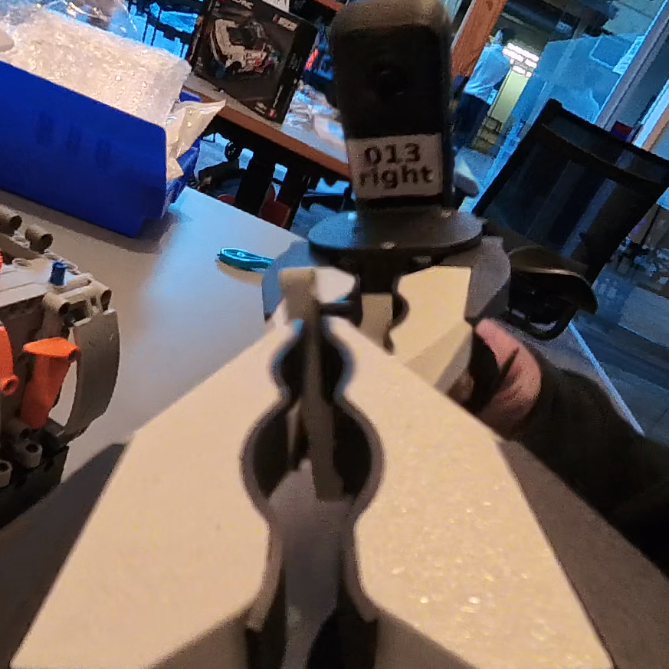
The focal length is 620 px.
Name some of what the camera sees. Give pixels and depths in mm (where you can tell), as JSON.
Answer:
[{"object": "thin light-grey panel", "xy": [317, 409]}, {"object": "blue bin", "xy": [27, 122], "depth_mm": 498}]

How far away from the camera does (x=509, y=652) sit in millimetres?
63

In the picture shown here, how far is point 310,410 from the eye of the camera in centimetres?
14.2

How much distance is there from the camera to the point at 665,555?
320 mm

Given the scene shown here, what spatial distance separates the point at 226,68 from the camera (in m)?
1.871

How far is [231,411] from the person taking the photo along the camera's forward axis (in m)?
0.101

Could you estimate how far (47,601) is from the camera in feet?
0.219
